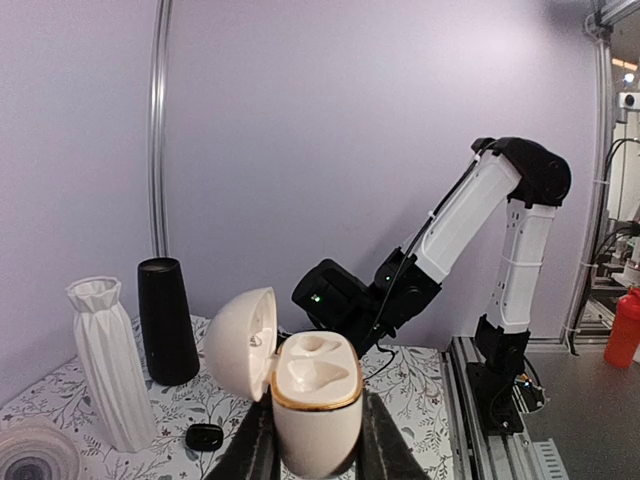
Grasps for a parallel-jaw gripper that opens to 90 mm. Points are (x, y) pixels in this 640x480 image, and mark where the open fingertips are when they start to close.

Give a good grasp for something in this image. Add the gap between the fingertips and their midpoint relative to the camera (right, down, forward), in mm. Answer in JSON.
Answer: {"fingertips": [[196, 463], [218, 421]], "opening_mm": 89, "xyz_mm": [-151, 286, 399]}

